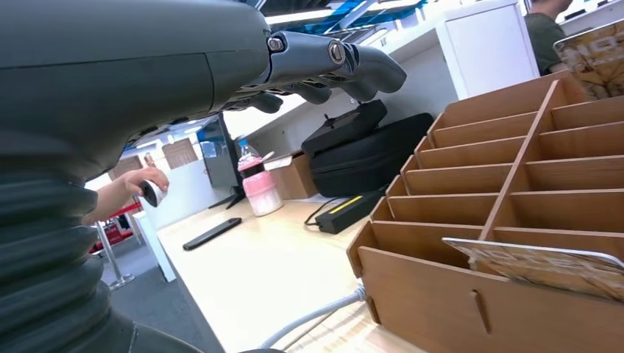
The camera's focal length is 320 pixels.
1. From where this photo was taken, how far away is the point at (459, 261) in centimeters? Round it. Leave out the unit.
19
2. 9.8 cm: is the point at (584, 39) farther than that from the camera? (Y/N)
Y
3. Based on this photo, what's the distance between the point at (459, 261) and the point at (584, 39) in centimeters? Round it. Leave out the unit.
13
